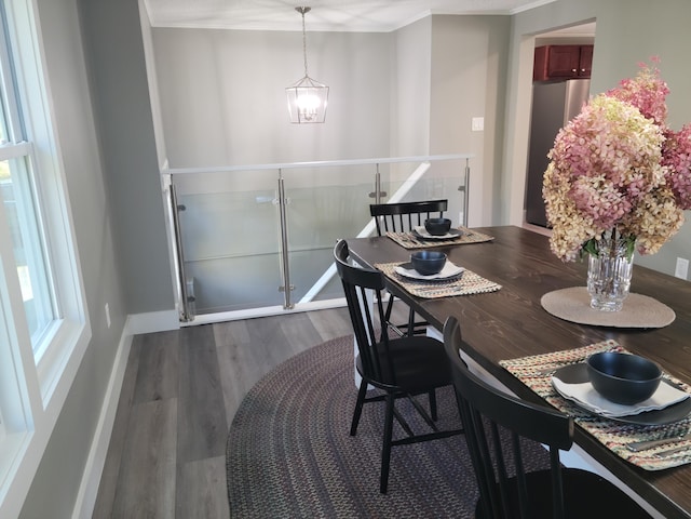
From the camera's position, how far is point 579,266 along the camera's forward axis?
2.06 metres

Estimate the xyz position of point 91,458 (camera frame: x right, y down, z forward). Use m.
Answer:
(-0.99, 0.77, 2.05)

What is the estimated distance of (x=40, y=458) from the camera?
1.43 m

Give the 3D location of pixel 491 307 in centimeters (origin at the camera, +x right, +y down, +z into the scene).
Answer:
(45, 15, 163)

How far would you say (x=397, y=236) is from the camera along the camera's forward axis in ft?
8.51

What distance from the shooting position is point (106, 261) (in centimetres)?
296

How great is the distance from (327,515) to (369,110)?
488cm

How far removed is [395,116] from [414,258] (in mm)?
4345

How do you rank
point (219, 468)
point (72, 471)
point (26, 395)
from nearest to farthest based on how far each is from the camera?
1. point (26, 395)
2. point (72, 471)
3. point (219, 468)

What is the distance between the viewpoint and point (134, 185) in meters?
3.38

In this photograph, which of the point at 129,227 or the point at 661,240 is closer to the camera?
the point at 661,240

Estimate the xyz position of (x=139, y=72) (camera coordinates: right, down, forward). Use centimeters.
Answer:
(-126, -114, 325)

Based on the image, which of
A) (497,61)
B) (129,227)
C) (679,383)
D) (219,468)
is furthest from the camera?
(497,61)

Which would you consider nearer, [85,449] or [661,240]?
[661,240]

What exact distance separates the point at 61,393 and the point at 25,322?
360mm

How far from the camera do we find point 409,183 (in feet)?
13.6

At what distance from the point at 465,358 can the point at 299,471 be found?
0.95 m

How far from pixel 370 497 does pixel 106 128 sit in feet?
8.64

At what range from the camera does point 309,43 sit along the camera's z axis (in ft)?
18.5

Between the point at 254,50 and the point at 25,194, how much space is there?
411cm

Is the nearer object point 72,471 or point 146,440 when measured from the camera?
point 72,471

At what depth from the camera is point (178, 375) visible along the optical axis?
9.77ft

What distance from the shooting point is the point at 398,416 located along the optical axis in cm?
208
